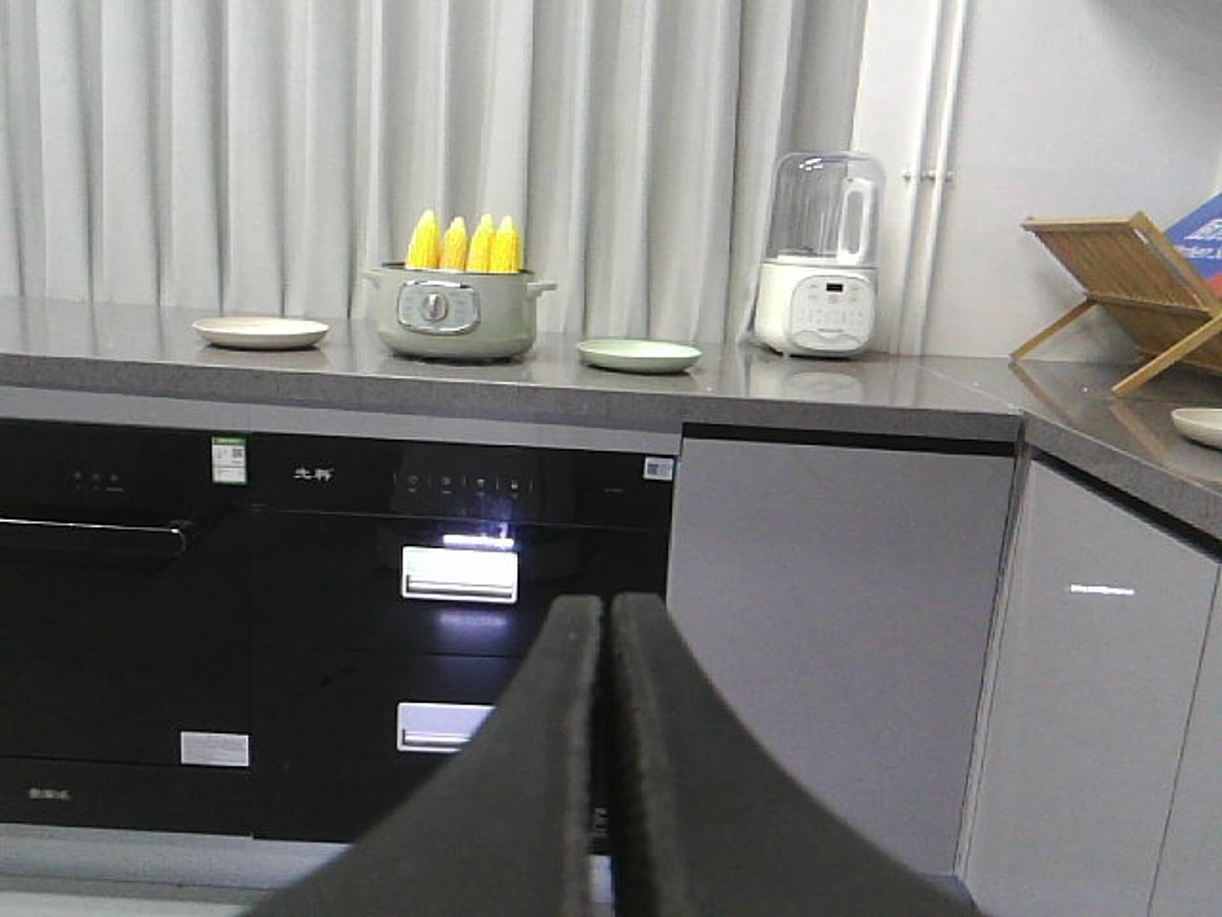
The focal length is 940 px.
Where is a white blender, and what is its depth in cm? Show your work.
Location: (821, 258)
Edge pixels: (811, 355), (823, 153)
Size in pixels = √((823 − 811)² + (355 − 153)²) = 202 px
Actual size ≈ 36.0 cm
Depth = focal length × actual size / size in pixels = 940 × 36.0 / 202 = 167.5 cm
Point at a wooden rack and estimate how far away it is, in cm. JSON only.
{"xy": [1127, 279], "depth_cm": 159.3}
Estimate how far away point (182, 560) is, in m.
1.334
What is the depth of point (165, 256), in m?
1.901
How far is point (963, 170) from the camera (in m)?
1.836
